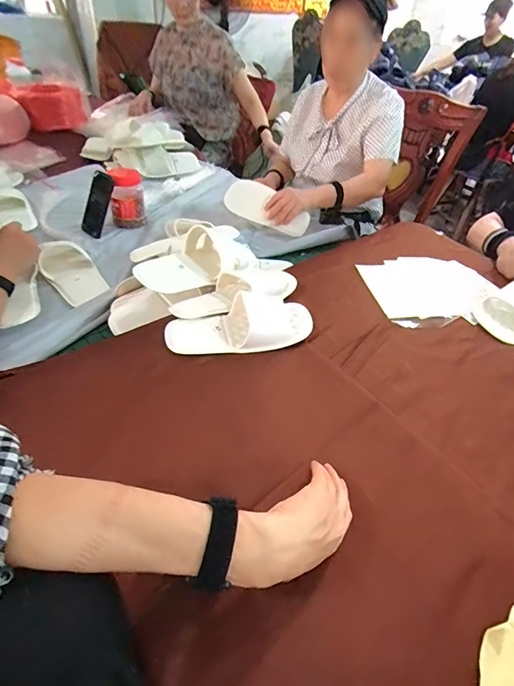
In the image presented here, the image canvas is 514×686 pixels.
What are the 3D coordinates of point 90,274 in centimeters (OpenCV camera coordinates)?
(-36.9, -15.2, 83.0)

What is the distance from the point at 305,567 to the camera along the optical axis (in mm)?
311

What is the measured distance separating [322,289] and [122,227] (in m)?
0.607

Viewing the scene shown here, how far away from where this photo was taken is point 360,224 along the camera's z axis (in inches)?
52.28

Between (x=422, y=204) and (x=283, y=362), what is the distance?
4.219 feet

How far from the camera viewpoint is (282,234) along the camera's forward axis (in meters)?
1.048

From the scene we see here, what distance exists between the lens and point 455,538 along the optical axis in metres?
0.390

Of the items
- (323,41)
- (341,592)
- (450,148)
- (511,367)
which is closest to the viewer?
(341,592)

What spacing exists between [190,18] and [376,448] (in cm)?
181.3

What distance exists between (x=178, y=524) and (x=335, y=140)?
121.3cm

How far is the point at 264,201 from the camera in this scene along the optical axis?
1.043 meters

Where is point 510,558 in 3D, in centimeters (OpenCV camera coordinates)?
(25.8, 22.0, 38.2)

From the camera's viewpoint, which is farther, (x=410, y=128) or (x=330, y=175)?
(x=410, y=128)

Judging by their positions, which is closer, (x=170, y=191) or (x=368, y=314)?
(x=368, y=314)

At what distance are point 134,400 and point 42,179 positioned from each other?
1078 millimetres

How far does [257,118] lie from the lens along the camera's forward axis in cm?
188.3

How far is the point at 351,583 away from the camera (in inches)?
13.88

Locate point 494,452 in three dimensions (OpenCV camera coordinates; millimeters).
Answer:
(302, 139, 477)

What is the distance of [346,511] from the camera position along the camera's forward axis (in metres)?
0.378

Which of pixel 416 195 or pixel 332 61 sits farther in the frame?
pixel 416 195

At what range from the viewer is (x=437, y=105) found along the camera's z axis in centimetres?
135.1

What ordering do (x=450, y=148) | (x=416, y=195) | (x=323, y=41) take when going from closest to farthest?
(x=323, y=41) → (x=450, y=148) → (x=416, y=195)

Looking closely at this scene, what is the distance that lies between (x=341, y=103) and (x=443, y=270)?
26.45 inches
